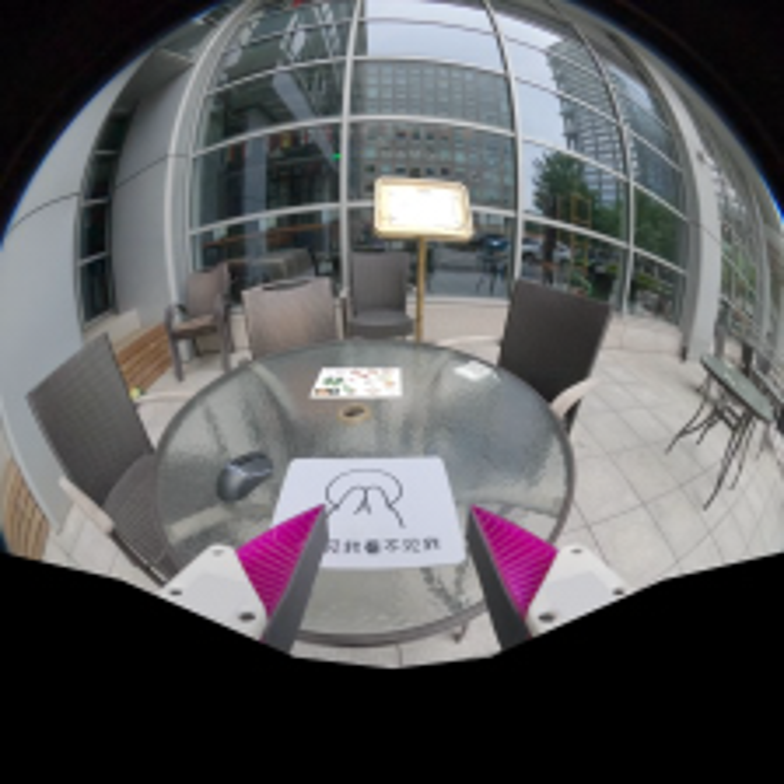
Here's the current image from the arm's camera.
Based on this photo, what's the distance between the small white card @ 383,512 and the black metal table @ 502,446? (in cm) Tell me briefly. Looks like 26.9 centimeters.
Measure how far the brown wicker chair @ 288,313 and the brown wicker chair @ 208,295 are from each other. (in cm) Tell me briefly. About 179.8 centimeters, straight-line.
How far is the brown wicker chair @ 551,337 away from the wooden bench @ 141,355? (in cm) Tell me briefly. About 339.7 centimeters, straight-line.
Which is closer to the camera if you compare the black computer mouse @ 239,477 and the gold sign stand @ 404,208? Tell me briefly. The black computer mouse.
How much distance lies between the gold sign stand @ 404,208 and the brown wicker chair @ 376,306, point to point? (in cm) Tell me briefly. My estimate is 157.9 centimeters.
